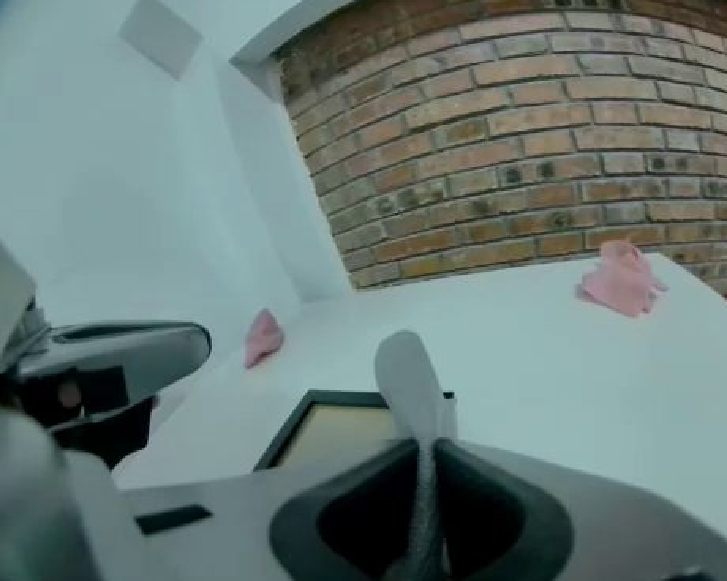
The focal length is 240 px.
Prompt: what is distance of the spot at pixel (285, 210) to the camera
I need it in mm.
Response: About 615 mm

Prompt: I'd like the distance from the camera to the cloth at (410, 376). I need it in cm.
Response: About 13.1 cm

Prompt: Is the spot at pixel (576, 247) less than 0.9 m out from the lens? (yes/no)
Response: Yes

